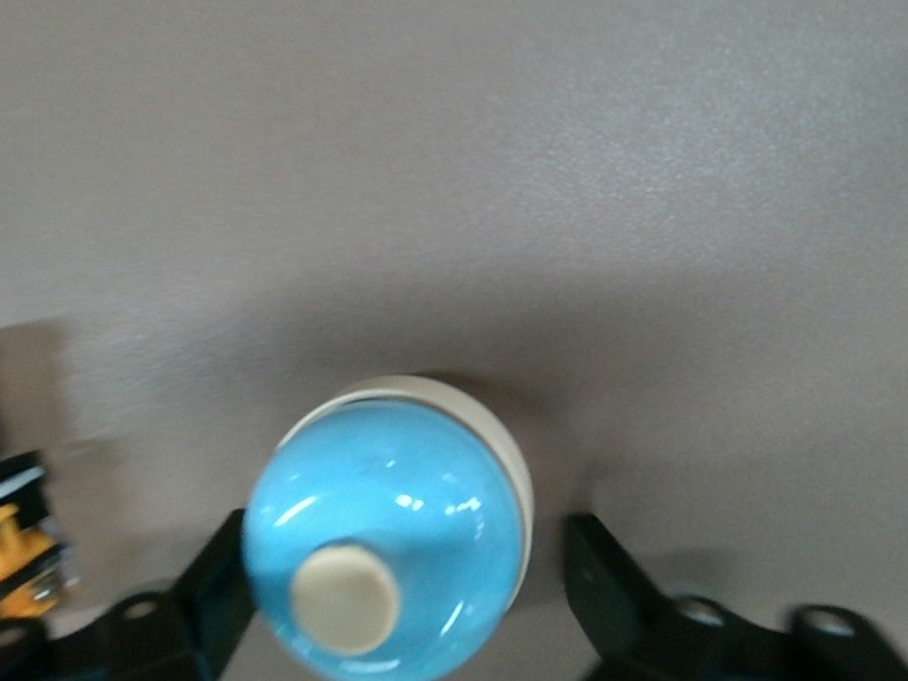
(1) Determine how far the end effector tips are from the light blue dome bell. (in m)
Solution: Something like 0.054 metres.
